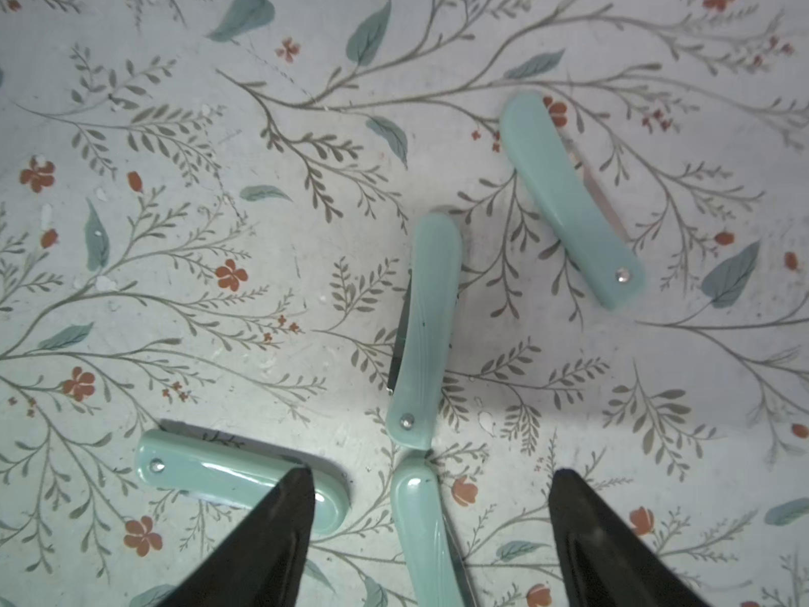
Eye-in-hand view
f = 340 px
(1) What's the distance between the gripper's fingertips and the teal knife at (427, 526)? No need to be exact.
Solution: Looks like 8 cm.
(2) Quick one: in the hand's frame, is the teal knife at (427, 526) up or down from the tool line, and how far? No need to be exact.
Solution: Move 7 cm down.
